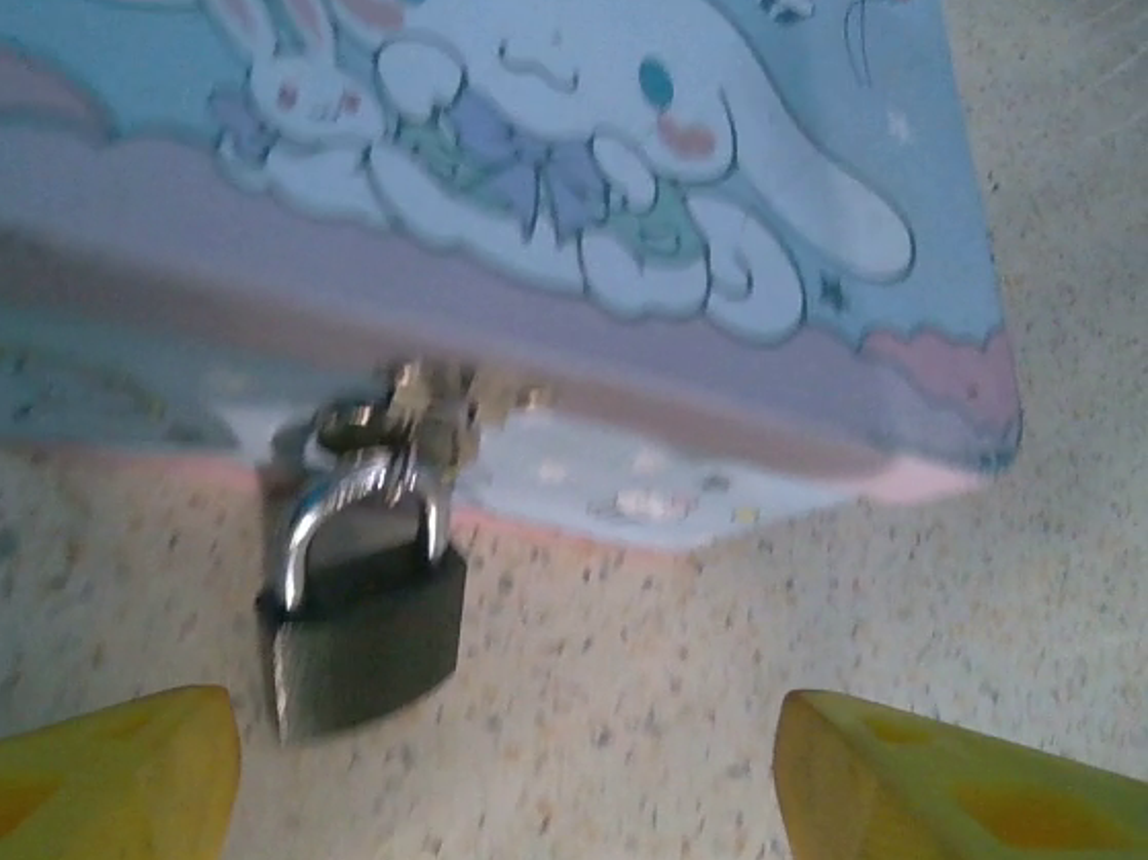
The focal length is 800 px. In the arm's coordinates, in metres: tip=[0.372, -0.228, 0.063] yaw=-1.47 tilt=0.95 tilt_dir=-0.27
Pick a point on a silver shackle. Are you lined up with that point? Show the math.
Silver shackle: at (385, 473)
Where the gripper would land if lowered vertically: (367, 741)
Error right in the picture ≈ -0.014 m (measured in the arm's xy plane; from this camera angle, the point appears right of the landing spot)
Error up in the picture ≈ 0.033 m
Picture right, in the arm's axes = (cos(yaw), sin(yaw)) = (cos(-1.47), sin(-1.47)) = (0.101, -0.995)
Picture up, in the arm's axes = (-sin(yaw), cos(yaw)) = (0.995, 0.101)
Move = error right × picture right + error up × picture up = -0.014 × (0.101, -0.995) + 0.033 × (0.995, 0.101) = (0.031, 0.017) m
Goal = tip + move = (0.372, -0.228) + (0.031, 0.017) = (0.403, -0.211) m
Distance to move = √(0.031² + 0.017²) = 0.035 m
Lined up (within 0.02 m)? 0.035 ≥ 0.02, so no
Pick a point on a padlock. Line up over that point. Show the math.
Padlock: at (358, 631)
Where the gripper would land if lowered vertically: (367, 741)
Error right in the picture ≈ -0.011 m
Error up in the picture ≈ 0.014 m
Picture right, in the arm's axes = (cos(yaw), sin(yaw)) = (cos(-1.47), sin(-1.47)) = (0.101, -0.995)
Picture up, in the arm's axes = (-sin(yaw), cos(yaw)) = (0.995, 0.101)
Move = error right × picture right + error up × picture up = -0.011 × (0.101, -0.995) + 0.014 × (0.995, 0.101) = (0.013, 0.012) m
Goal = tip + move = (0.372, -0.228) + (0.013, 0.012) = (0.385, -0.216) m
Distance to move = √(0.013² + 0.012²) = 0.018 m
Lined up before moving (within 0.02 m)? 0.018 < 0.02, so yes
